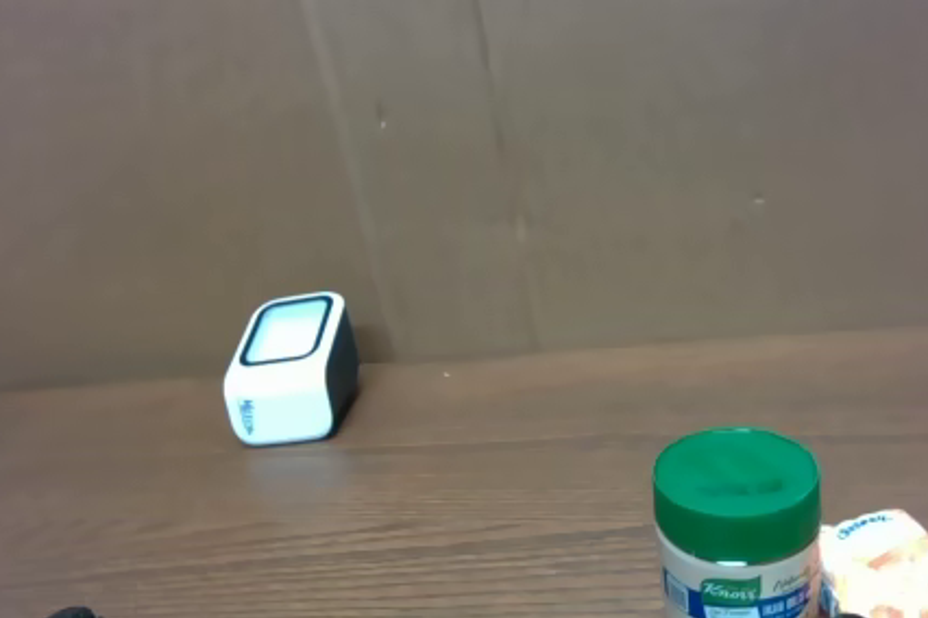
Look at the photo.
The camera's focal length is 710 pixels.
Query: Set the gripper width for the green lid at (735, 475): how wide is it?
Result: 0.061m.
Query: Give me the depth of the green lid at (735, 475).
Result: 0.285m.
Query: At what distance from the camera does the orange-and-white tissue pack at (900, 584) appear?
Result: 0.293m.
